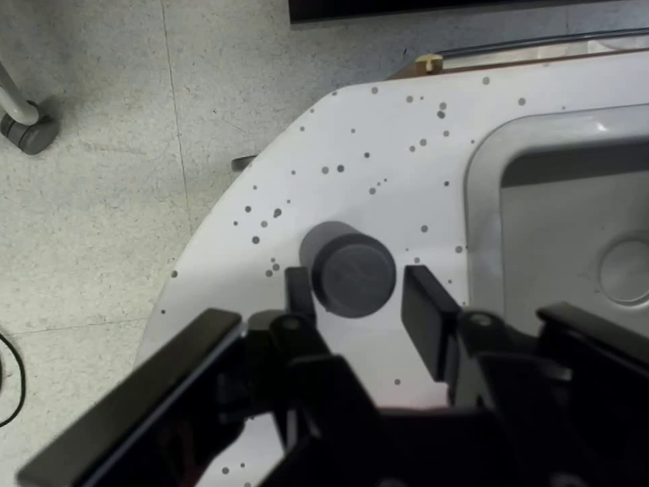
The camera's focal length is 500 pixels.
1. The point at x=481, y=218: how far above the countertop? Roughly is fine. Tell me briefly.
It's 0 centimetres up.
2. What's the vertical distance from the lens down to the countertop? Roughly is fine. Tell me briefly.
The camera is at 21 centimetres.
